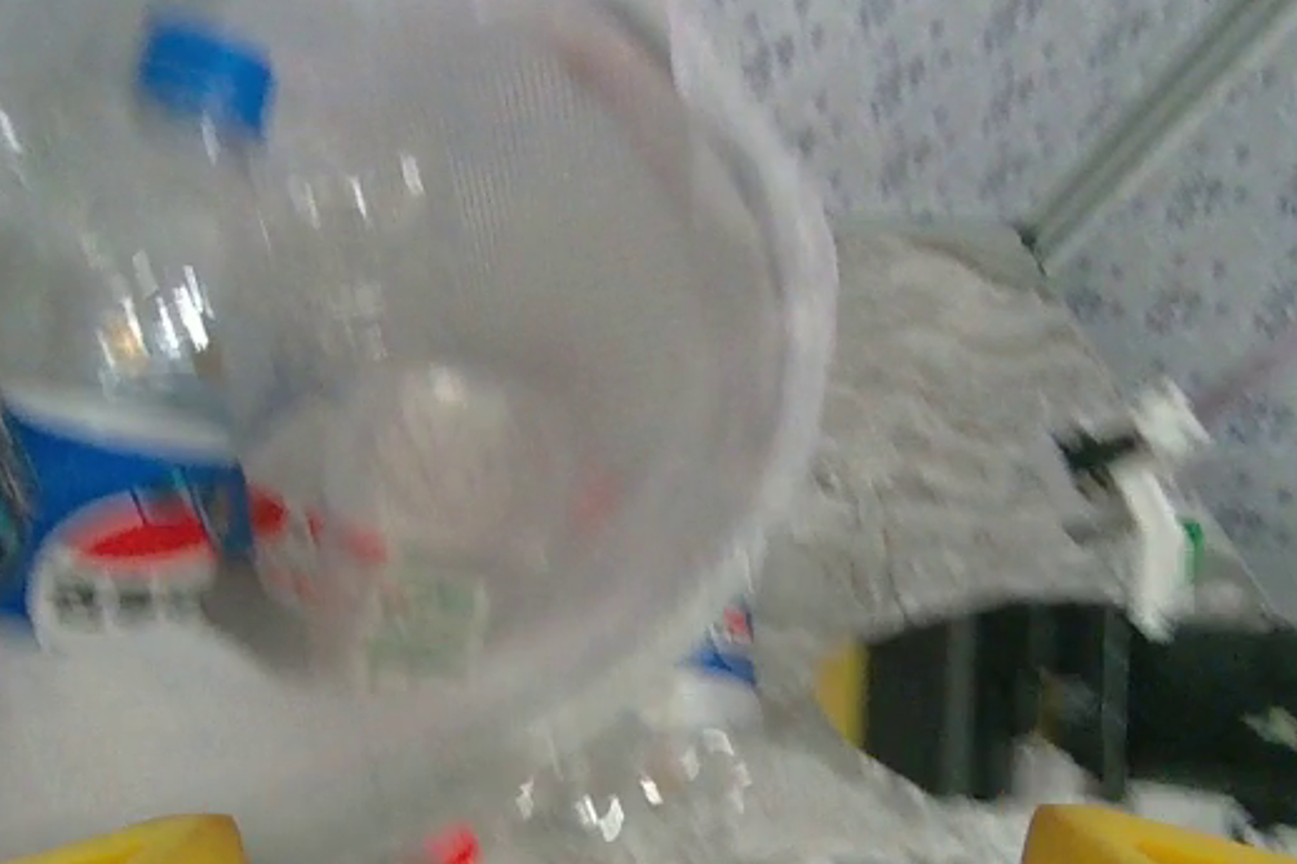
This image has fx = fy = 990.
Considering only the image's vertical axis, the way the blue cap located at (199, 73) lies from the blue-capped bottle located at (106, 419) is up.
To be horizontally centred in the photo, the blue-capped bottle would need to move right.
